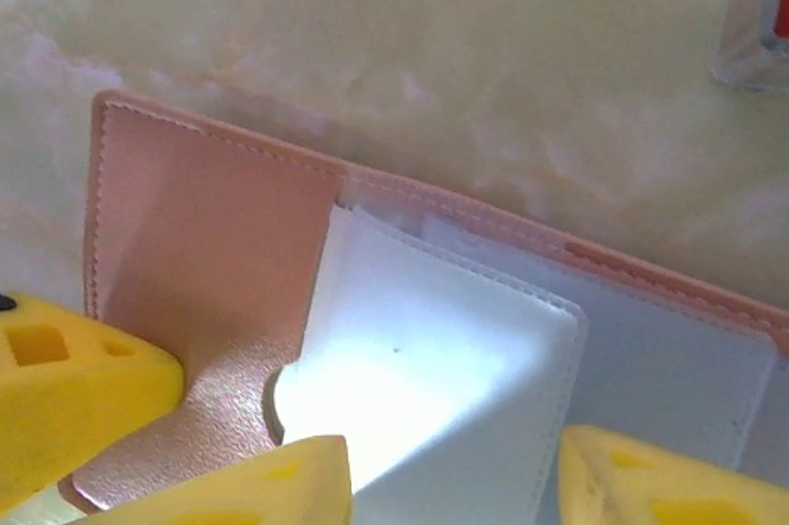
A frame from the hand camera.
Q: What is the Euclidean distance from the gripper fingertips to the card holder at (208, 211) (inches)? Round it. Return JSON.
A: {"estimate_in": 3}
